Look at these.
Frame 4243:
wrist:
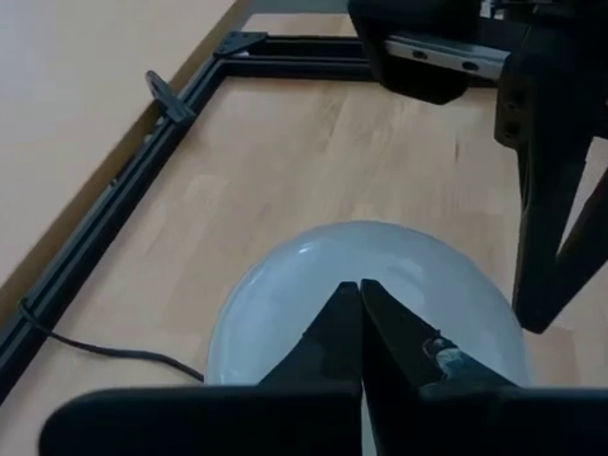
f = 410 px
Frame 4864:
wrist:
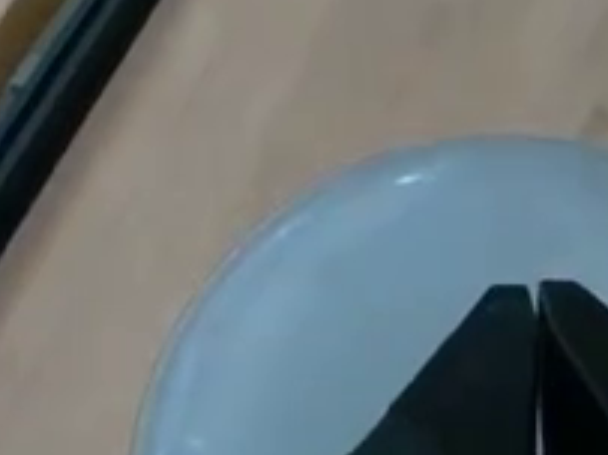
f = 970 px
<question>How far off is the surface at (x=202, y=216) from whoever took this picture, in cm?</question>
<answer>Somewhere near 38.1 centimeters.</answer>
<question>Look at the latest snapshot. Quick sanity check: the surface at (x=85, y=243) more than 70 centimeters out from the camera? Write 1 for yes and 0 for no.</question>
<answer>0</answer>
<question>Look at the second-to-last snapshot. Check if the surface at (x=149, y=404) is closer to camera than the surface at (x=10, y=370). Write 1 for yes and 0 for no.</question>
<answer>1</answer>
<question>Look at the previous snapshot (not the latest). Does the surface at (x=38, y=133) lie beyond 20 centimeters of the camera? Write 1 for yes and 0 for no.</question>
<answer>1</answer>
